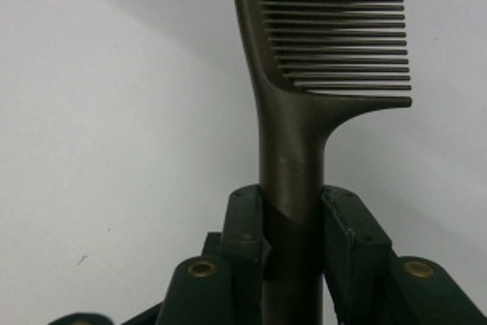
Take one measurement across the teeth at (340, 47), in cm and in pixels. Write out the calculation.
Physical span ~ 3.1 cm
Edges: (272, 47), (401, 47)
Span in pixels = 401 - 272 = 129 px
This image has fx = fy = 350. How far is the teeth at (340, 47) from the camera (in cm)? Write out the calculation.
Distance from the camera = focal length * physical span / span in pixels = 350 * 3.1 / 129 = 8.4 cm
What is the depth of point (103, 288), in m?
0.167
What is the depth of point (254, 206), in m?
0.083
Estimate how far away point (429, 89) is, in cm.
17.6
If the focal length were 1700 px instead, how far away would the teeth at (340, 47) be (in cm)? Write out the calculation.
Distance from the camera = focal length * physical span / span in pixels = 1700 * 3.1 / 129 = 40.9 cm
